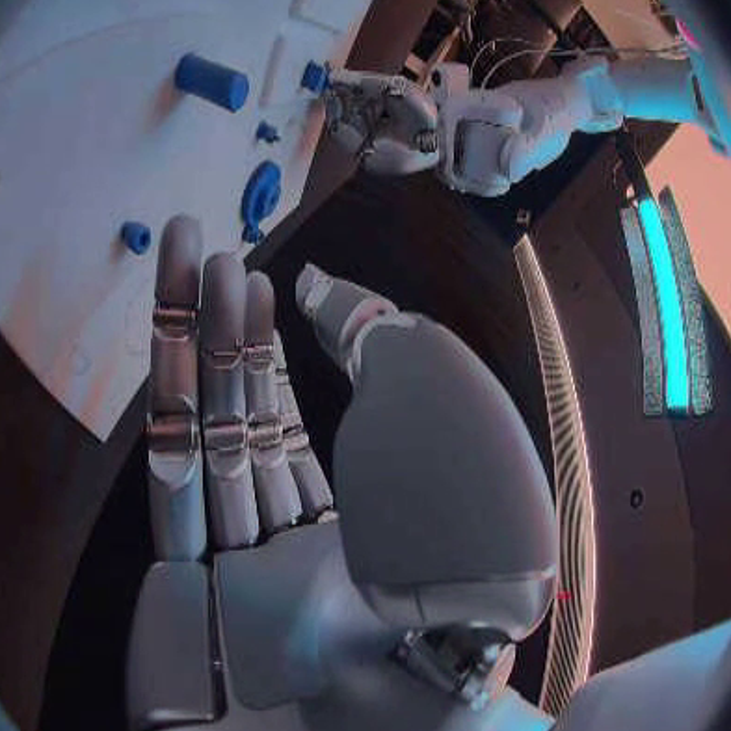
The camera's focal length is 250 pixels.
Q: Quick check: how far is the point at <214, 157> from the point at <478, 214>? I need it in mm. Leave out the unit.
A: 2648
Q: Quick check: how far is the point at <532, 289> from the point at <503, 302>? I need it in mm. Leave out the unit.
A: 526
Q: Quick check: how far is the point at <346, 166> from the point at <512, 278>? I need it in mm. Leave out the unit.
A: 1957
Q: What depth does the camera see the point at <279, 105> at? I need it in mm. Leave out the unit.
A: 176
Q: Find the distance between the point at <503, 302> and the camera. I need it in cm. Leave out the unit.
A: 169.3
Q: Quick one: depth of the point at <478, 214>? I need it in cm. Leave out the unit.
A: 221.5
